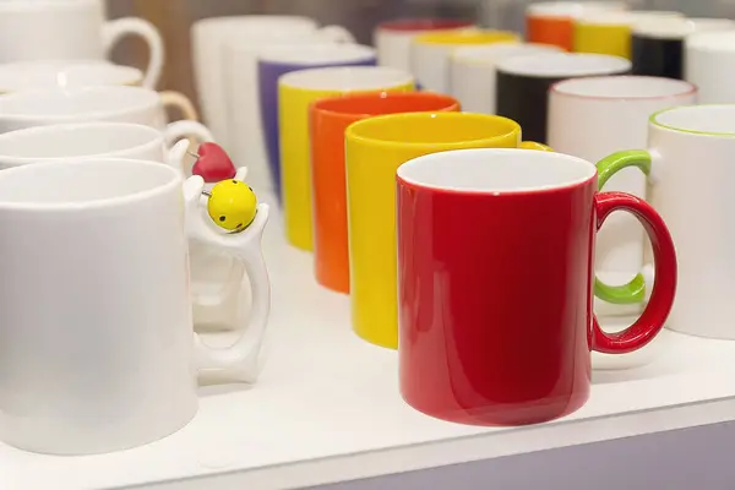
Prompt: How far does the black mug seen at (538,81) lie from the point of view of this shot in millimetres? Just the number.
Response: 933

Prompt: Tell me how long the white mug seen at (604,135) is, end to end. Give it in millimetres. Just the number.
Response: 126

Prompt: Looking at the picture, what's the actual width of the purple mug seen at (297,63) in millimetres? Just the number.
Response: 73

Prompt: How far should the jaws open to grab the white mug seen at (604,135) in millimetres? Just the number.
Response: 79

Prompt: I want the one farther from the camera, the orange mug seen at (335,168) or the red mug seen at (510,283).
Response: orange mug

Prompt: distance from the yellow mug seen at (380,199) to the purple mug seen at (297,63) in millimetres? Just the number.
Response: 243

